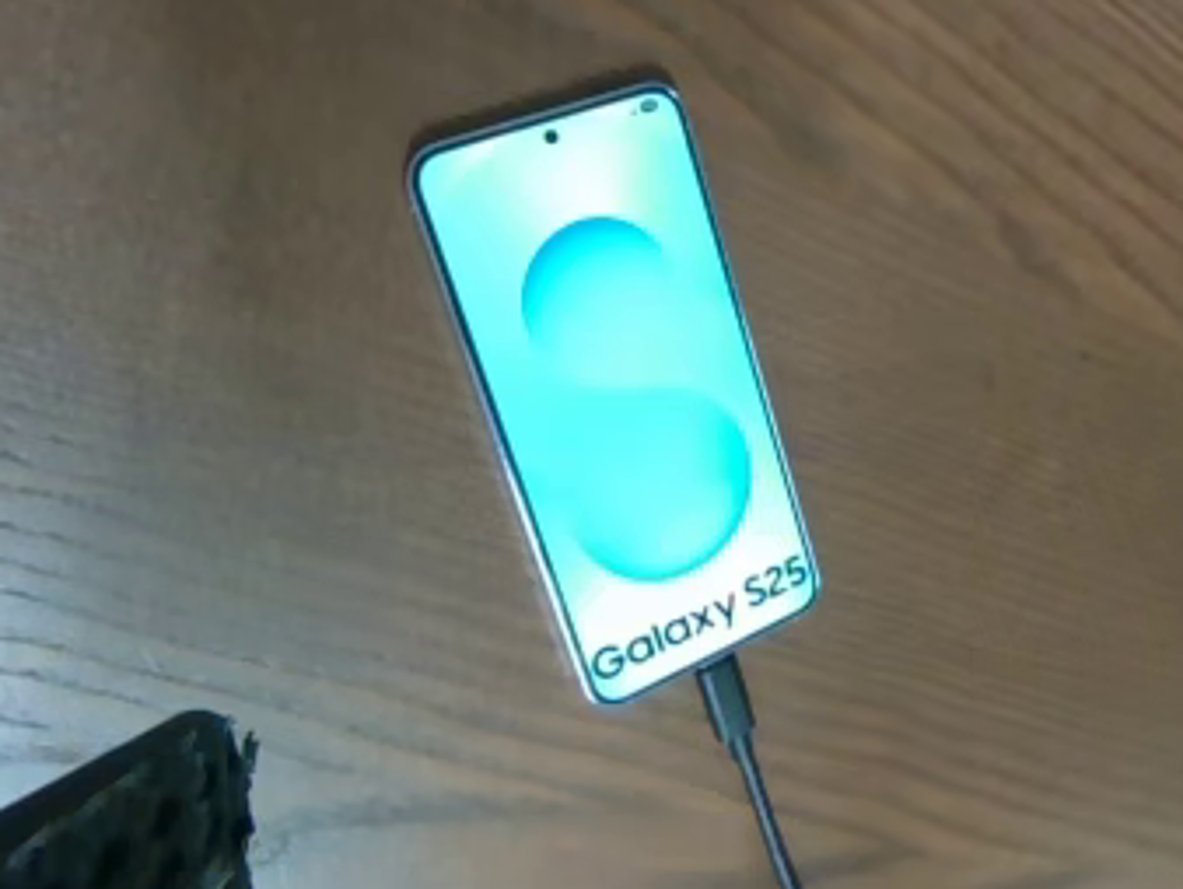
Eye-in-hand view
**Question:** What would the phone measure tip to tip (inches)? Digits only.
**Answer:** 6

**Question:** More than 5 in wide: is that true of the phone? True or false?
**Answer:** False.

